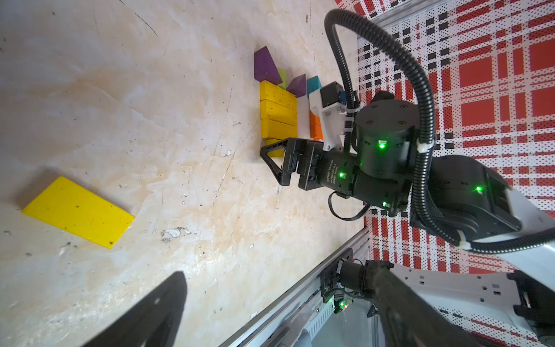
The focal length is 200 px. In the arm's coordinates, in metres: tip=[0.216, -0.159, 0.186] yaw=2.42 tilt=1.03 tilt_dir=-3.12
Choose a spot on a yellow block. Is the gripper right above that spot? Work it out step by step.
Yellow block: pixel (66, 206)
Going straight down, the gripper lands at: (153, 241)
Offset right in the picture: about -0.067 m
Offset up in the picture: about 0.035 m
Picture right, in the arm's axes = (cos(yaw), sin(yaw)) = (cos(2.42), sin(2.42)) = (-0.751, 0.661)
Picture up, in the arm's axes = (-sin(yaw), cos(yaw)) = (-0.661, -0.751)
Move = offset right * picture right + offset up * picture up = -0.067 * (-0.751, 0.661) + 0.035 * (-0.661, -0.751) = (0.027, -0.071) m
New position = tip + move = (0.216, -0.159) + (0.027, -0.071) = (0.243, -0.230) m
Distance to move = sqrt(0.027^2 + (-0.071)^2) = 0.076 m
Lined up (within 0.02 m)? 0.076 >= 0.02, so no
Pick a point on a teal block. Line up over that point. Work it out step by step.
Teal block: pixel (313, 82)
Going straight down, the gripper lands at: (153, 241)
Offset right in the picture: about 0.282 m
Offset up in the picture: about 0.288 m
Picture right, in the arm's axes = (cos(yaw), sin(yaw)) = (cos(2.42), sin(2.42)) = (-0.751, 0.661)
Picture up, in the arm's axes = (-sin(yaw), cos(yaw)) = (-0.661, -0.751)
Move = offset right * picture right + offset up * picture up = 0.282 * (-0.751, 0.661) + 0.288 * (-0.661, -0.751) = (-0.402, -0.030) m
New position = tip + move = (0.216, -0.159) + (-0.402, -0.030) = (-0.186, -0.189) m
Distance to move = sqrt((-0.402)^2 + (-0.030)^2) = 0.403 m
Lined up to begin with (within 0.02 m)? 0.403 >= 0.02, so no
